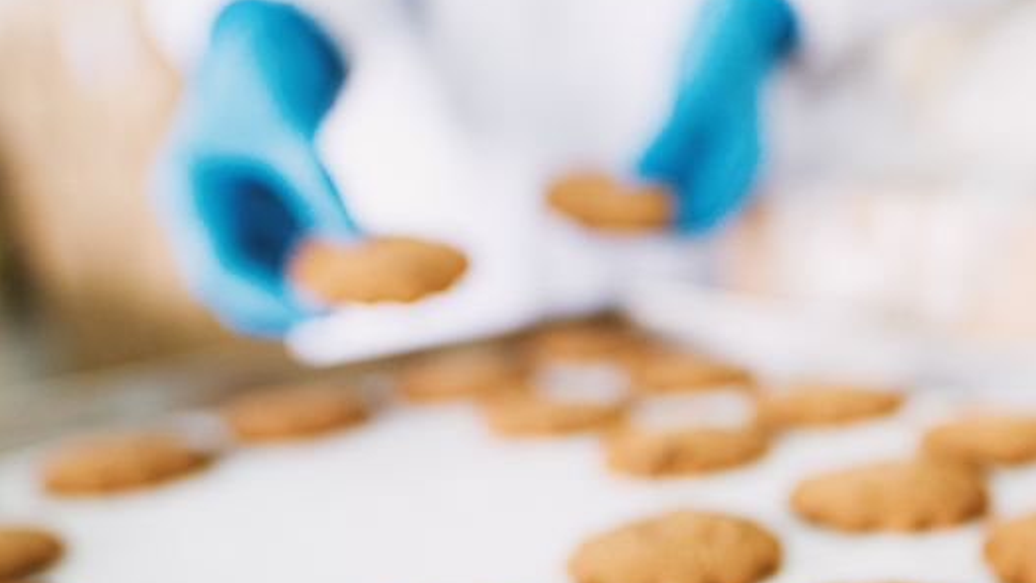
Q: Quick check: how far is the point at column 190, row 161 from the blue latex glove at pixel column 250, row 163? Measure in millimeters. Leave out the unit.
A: 28
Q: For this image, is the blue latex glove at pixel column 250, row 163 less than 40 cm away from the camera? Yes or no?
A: No
